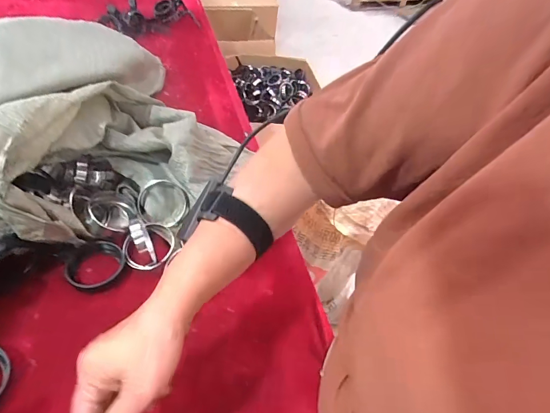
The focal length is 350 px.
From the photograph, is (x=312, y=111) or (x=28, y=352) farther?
(x=28, y=352)

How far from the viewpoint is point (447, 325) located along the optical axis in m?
0.185

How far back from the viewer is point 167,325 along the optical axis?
260 mm

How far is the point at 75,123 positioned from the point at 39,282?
8.41 inches

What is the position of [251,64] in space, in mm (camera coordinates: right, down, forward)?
(-143, -812, 1986)

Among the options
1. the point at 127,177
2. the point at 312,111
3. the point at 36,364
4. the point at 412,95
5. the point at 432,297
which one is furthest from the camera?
the point at 127,177

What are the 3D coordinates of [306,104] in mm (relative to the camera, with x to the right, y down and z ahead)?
(26, -87, 300)

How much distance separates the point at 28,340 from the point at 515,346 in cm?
44.8

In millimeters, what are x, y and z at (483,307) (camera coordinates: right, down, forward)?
(95, 46, 174)

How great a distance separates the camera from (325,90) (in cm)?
28.9

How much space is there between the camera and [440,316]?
0.189 metres

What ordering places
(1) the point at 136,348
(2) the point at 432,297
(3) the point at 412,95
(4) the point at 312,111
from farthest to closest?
(4) the point at 312,111, (1) the point at 136,348, (3) the point at 412,95, (2) the point at 432,297

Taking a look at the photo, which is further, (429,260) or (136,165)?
(136,165)

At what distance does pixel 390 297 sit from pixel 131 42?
81.4 cm

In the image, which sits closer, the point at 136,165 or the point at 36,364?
the point at 36,364

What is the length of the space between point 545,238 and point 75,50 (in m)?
0.766

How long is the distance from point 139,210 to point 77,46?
0.388 m

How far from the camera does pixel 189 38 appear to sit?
1.156 meters

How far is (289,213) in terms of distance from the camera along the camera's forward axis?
1.020 ft

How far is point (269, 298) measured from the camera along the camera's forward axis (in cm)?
46.5

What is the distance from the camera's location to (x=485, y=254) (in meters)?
0.174

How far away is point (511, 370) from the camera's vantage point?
0.162 m

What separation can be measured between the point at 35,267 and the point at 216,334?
247 millimetres
